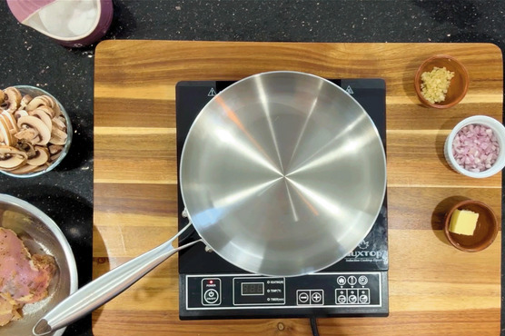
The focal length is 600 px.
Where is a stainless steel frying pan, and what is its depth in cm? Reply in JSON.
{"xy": [267, 183], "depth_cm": 73.7}
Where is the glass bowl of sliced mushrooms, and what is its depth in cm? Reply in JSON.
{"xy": [23, 131], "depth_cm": 81.1}
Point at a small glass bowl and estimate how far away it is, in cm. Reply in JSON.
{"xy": [33, 93], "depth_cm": 86.6}
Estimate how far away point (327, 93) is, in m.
0.730
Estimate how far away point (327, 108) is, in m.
0.742
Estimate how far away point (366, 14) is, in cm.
90.4
